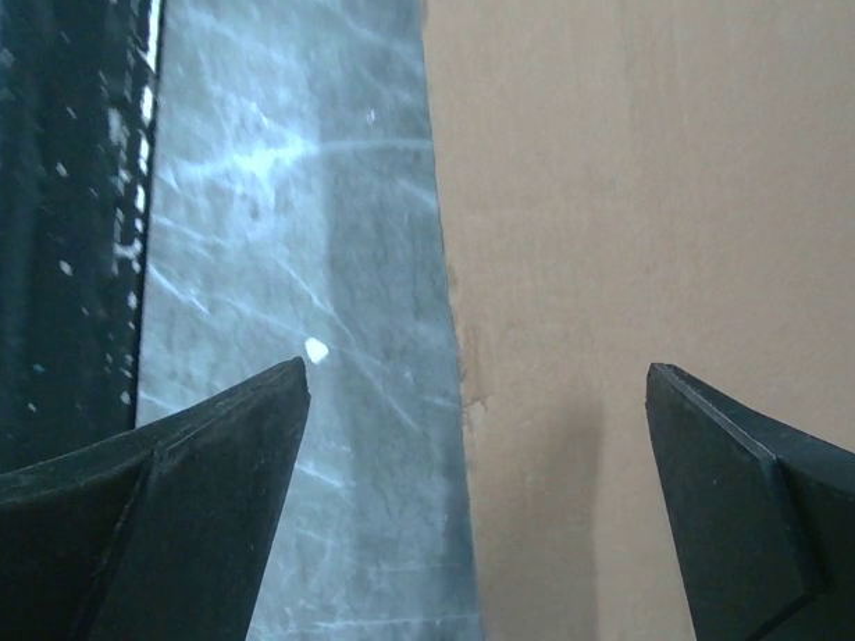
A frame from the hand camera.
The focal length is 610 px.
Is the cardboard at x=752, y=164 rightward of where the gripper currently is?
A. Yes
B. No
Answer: A
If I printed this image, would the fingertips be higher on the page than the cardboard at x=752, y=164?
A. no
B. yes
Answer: A
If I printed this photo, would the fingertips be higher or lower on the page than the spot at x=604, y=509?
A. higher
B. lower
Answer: A
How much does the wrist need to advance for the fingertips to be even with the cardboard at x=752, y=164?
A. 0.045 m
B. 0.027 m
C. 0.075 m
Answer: C
